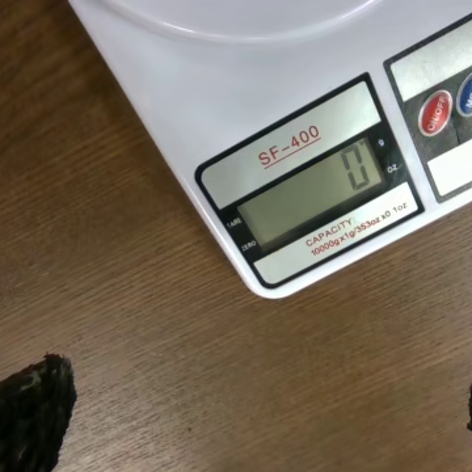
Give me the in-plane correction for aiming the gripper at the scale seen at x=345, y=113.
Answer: Right: 2.3 centimetres, up: 4.6 centimetres.
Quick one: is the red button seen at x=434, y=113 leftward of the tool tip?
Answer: No.
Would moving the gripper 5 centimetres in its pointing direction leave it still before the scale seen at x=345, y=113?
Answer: Yes.
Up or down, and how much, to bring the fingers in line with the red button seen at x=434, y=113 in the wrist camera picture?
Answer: Up: 4.6 centimetres.
